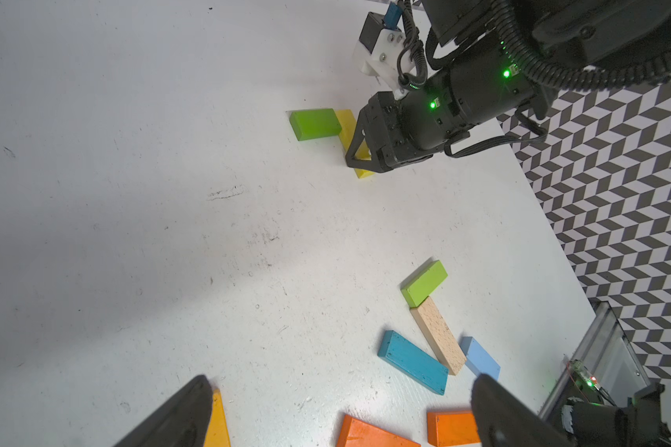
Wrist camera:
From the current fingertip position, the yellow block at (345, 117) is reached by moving 2 cm right, 6 cm up and 32 cm forward.
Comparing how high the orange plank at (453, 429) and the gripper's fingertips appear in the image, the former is lower.
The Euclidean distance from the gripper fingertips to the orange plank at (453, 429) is 29 cm.
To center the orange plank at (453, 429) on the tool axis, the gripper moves 14 cm right and 23 cm down.
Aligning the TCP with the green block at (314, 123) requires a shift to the left.
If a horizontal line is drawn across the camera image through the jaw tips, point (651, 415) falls below it.
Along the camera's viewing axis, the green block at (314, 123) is 33 cm out.
